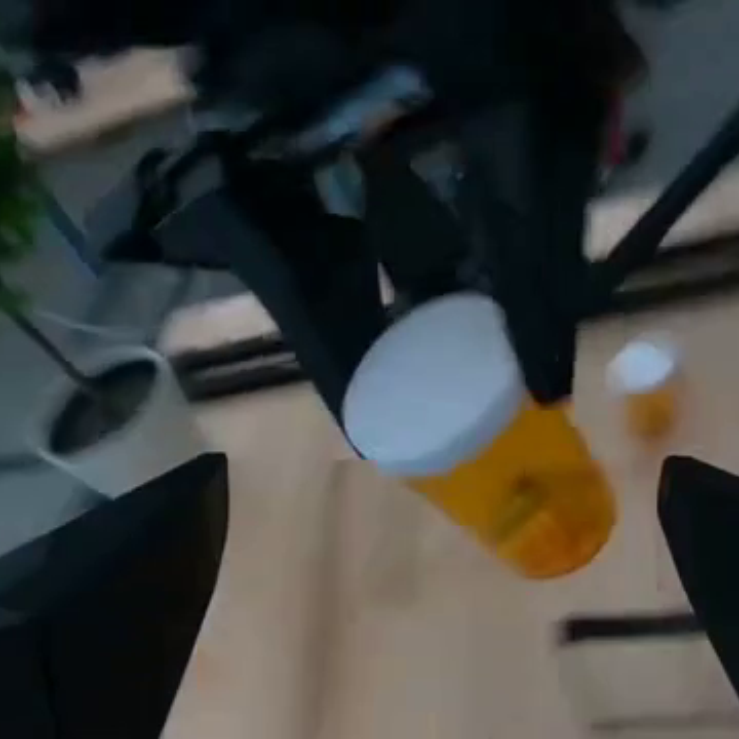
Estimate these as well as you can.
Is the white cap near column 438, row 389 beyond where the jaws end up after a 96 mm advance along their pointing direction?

No

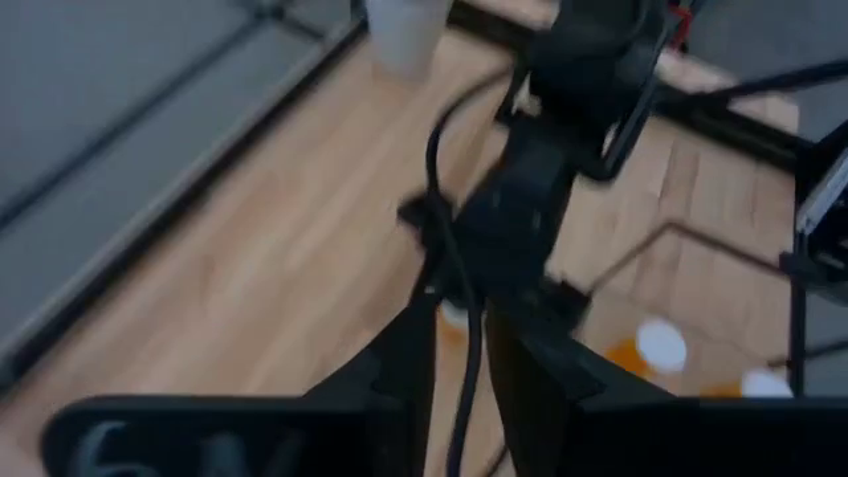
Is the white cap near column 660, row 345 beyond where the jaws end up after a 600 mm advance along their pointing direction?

No

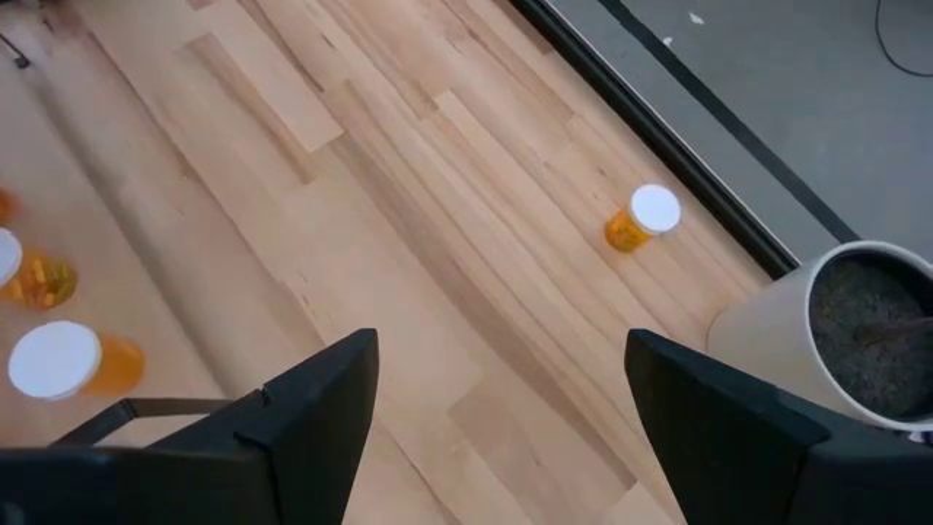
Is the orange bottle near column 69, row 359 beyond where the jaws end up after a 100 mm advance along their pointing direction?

Yes

